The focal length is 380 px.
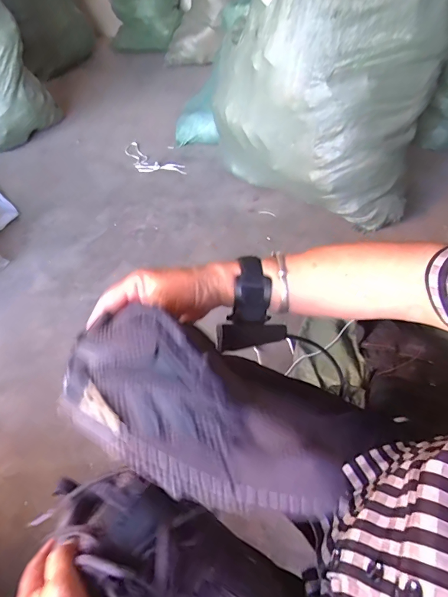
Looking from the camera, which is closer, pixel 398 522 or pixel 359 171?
pixel 398 522

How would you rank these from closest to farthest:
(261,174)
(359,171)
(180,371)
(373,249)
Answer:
1. (180,371)
2. (373,249)
3. (359,171)
4. (261,174)

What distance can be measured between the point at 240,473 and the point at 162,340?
10.1cm

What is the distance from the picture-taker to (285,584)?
37.9 cm

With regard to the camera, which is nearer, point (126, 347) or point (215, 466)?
point (215, 466)

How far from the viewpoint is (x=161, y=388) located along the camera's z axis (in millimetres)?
264

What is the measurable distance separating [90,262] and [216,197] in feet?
2.07

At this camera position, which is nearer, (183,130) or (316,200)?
(316,200)

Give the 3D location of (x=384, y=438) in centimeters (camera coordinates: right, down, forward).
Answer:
(18.1, 15.6, 44.7)

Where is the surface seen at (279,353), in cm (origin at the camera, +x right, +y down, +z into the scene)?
(14.9, 14.5, 104.1)

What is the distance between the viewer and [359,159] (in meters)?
1.28

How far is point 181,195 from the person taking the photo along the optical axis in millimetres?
1665

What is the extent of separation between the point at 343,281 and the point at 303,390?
17.1 cm

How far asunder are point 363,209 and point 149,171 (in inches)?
38.76

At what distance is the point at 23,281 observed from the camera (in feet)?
4.04

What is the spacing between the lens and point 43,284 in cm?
119.3

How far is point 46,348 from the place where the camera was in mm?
1016

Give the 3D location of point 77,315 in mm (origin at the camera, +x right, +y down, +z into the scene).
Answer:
(-418, 44, 1074)

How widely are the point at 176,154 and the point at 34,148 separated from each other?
81.8 cm

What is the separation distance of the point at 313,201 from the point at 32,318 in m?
1.05

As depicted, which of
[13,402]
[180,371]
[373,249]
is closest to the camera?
[180,371]

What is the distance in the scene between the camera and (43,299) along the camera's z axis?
1.14m

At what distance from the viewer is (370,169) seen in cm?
132.3
